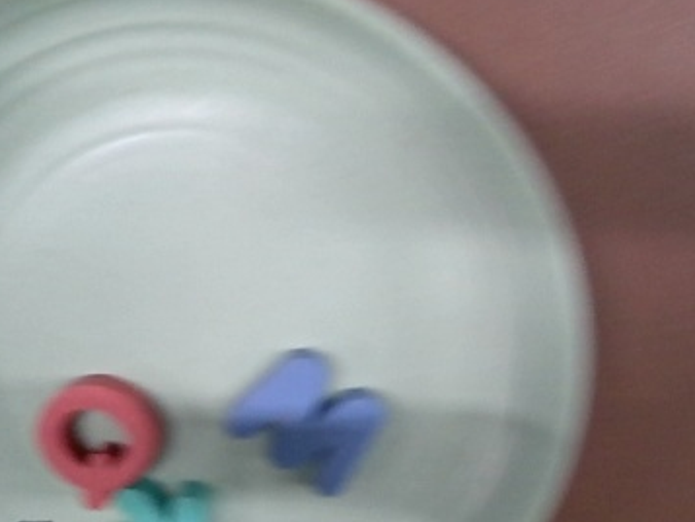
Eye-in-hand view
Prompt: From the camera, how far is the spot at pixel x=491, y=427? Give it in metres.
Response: 0.202m

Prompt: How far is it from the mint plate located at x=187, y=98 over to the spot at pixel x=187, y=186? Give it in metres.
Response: 0.022m

